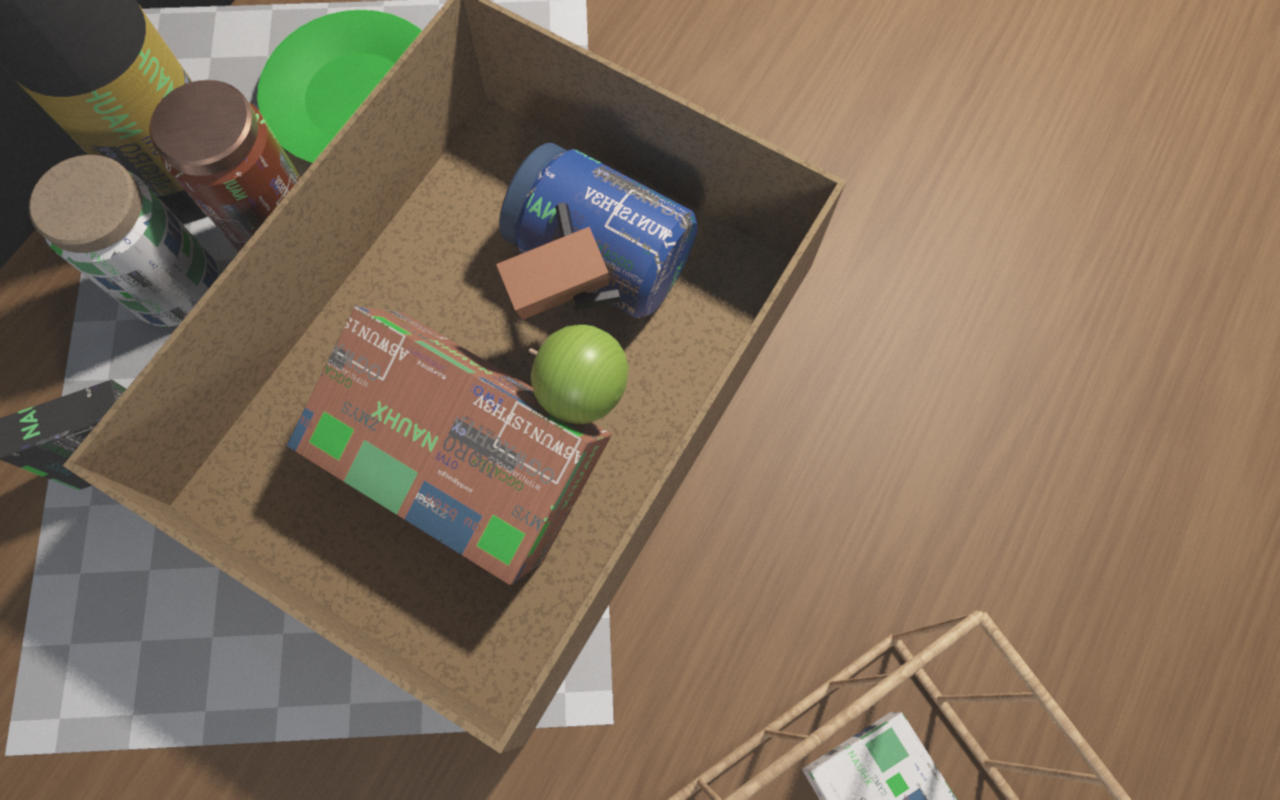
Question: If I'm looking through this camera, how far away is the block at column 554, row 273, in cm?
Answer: approximately 56.7cm

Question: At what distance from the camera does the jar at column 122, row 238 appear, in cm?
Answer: approximately 58.0cm

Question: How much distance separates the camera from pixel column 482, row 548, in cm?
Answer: approximately 56.6cm

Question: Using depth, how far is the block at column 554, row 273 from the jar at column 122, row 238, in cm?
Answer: approximately 27.5cm

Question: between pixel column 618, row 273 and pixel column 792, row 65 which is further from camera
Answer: pixel column 792, row 65

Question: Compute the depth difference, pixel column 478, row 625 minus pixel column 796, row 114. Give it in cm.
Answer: approximately -13.4cm

